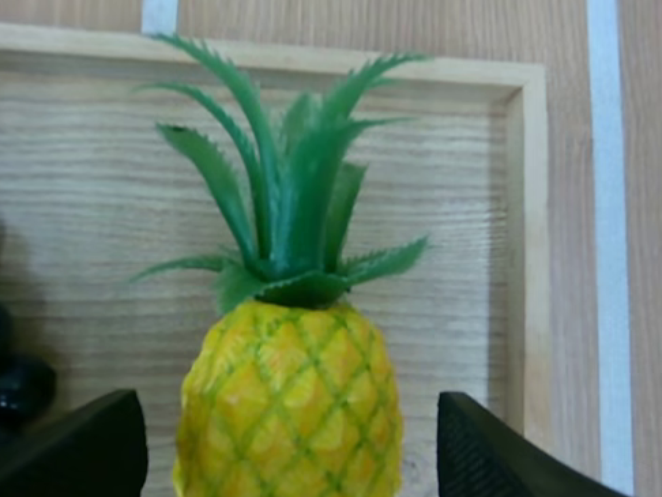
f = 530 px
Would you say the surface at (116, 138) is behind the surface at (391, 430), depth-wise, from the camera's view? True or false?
True
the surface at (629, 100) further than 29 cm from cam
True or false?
False
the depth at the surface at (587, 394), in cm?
Somewhere near 18 cm.
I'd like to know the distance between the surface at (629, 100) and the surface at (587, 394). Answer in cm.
Roughly 11 cm in a straight line.
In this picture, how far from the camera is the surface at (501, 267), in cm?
Depth: 18 cm.
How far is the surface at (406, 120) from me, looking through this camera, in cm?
That's 18 cm.
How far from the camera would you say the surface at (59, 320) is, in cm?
17 cm.
